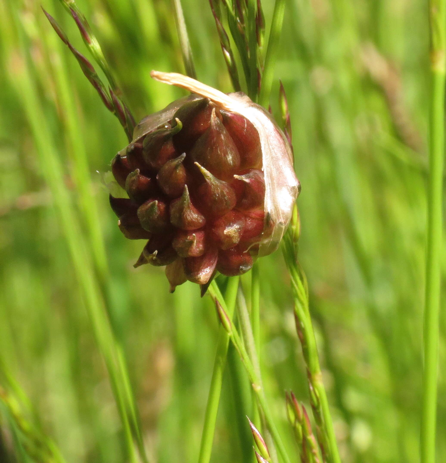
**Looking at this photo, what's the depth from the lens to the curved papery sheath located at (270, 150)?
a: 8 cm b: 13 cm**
a

